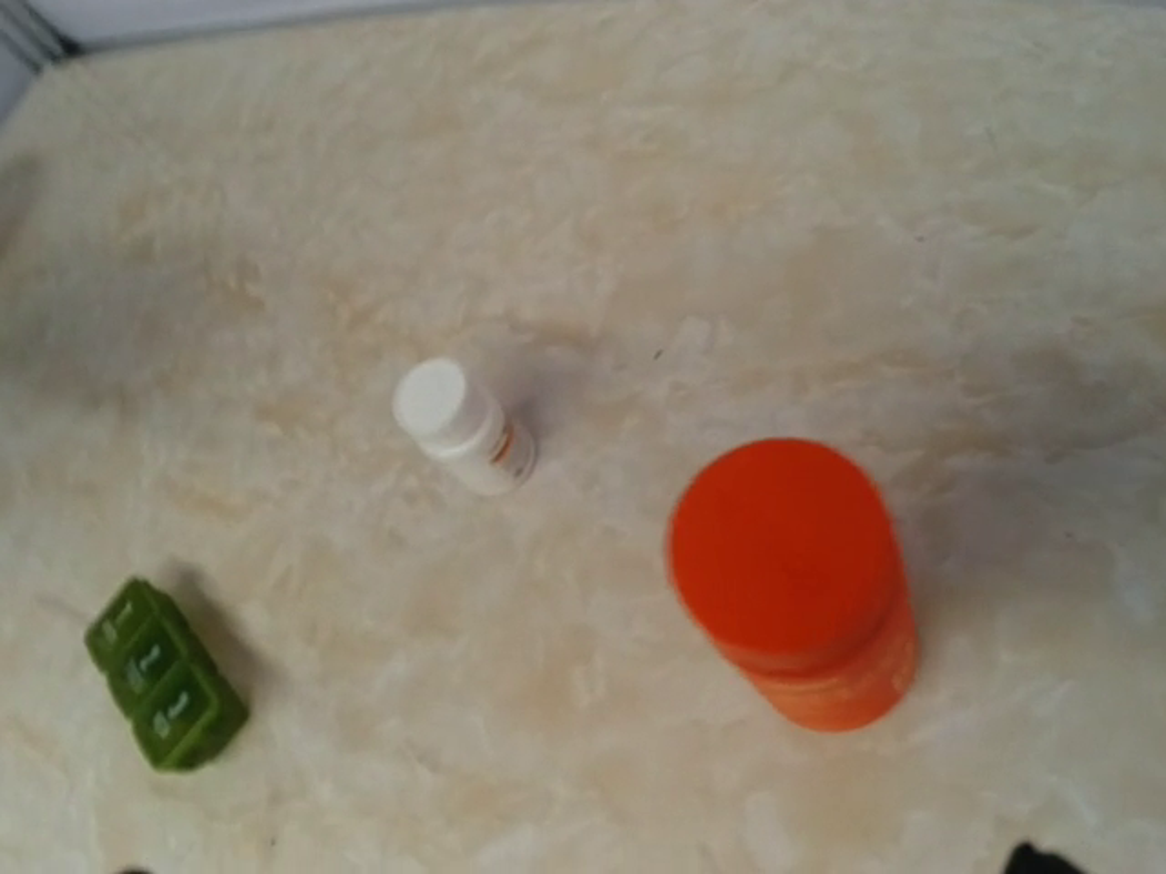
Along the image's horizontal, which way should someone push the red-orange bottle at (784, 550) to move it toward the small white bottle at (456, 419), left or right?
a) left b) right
a) left
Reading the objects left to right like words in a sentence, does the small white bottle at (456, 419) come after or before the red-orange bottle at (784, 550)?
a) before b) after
a) before
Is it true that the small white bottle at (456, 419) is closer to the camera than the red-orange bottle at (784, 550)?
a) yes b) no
b) no
